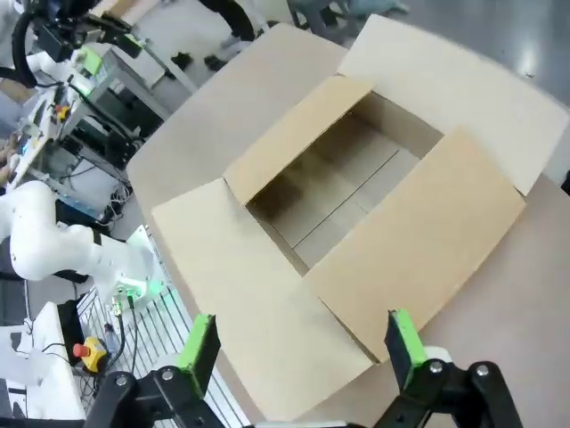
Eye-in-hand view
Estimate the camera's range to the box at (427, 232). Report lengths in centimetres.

30.0 centimetres or so.

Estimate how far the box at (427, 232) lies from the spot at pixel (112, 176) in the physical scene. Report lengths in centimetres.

Around 225.1 centimetres.

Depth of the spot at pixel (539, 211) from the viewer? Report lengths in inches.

Somewhere near 14.2 inches.

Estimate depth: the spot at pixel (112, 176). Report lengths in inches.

Around 80.9 inches.

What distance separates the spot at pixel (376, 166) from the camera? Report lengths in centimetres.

It's roughly 49.7 centimetres from the lens.

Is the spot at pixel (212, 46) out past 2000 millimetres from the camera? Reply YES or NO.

YES

